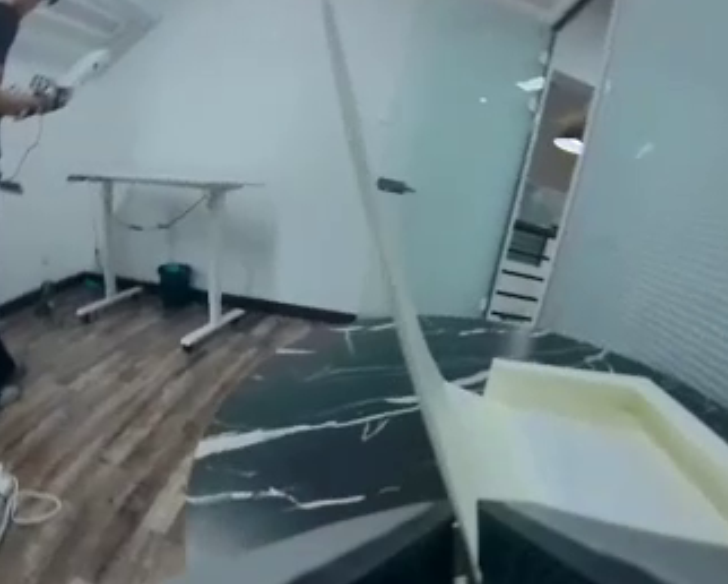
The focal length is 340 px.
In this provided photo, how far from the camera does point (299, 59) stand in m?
1.993

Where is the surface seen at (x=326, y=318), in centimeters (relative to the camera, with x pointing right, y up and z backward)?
(-25.7, -17.5, -237.0)

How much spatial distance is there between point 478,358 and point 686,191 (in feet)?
2.315

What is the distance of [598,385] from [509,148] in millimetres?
1971

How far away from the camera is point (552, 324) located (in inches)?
46.61

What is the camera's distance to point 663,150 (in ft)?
2.279

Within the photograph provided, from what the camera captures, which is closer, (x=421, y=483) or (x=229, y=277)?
(x=421, y=483)

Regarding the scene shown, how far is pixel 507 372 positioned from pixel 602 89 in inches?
54.07

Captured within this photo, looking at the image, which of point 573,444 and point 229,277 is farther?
point 229,277

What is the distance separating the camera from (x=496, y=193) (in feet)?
6.546

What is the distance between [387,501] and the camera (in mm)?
233

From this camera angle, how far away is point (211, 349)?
1830 millimetres

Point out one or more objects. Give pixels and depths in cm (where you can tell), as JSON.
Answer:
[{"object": "box tray", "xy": [620, 451], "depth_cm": 27.4}, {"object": "white desk", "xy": [204, 184], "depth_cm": 158.6}, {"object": "lid", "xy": [421, 367]}]

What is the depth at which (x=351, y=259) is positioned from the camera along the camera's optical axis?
2.240 metres

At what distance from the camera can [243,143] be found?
2.159m

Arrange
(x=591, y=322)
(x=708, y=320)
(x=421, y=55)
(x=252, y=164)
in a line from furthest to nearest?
(x=252, y=164) > (x=421, y=55) > (x=591, y=322) > (x=708, y=320)

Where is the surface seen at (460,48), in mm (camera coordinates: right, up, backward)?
(490, 1457, -1781)

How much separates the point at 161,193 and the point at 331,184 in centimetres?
122.0
